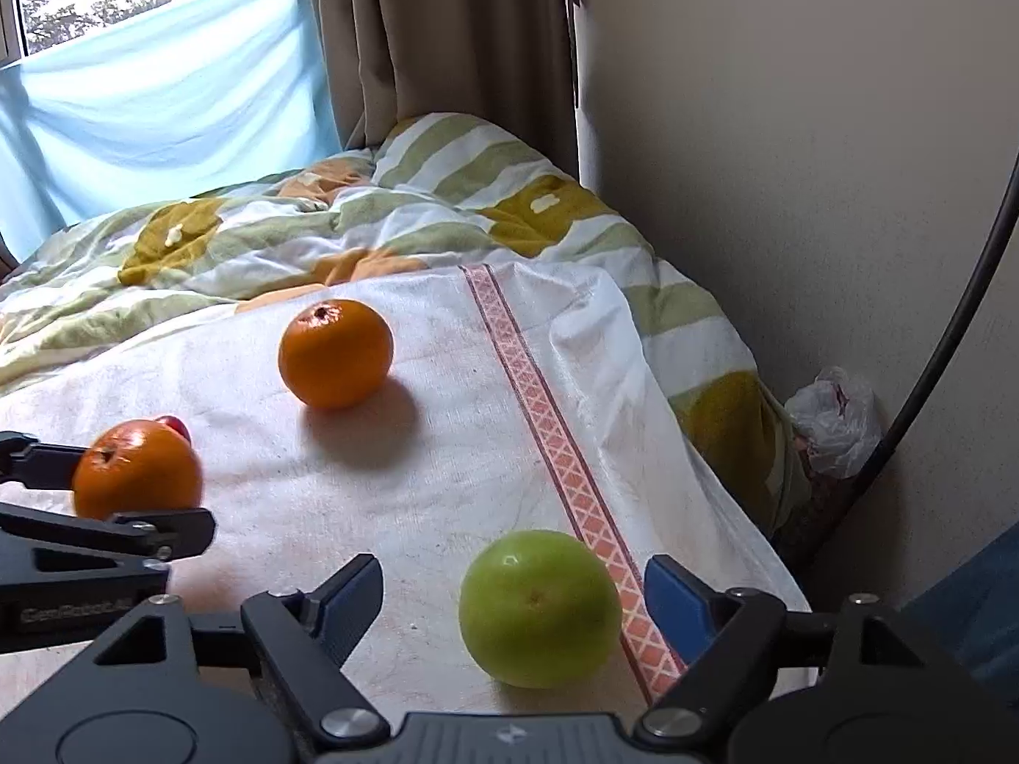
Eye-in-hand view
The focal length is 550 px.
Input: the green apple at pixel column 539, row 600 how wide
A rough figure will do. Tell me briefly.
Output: Around 5 cm across.
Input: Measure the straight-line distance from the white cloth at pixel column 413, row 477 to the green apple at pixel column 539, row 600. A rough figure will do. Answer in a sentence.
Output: It's about 11 cm.
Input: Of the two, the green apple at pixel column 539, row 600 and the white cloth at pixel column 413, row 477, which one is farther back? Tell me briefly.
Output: The white cloth.
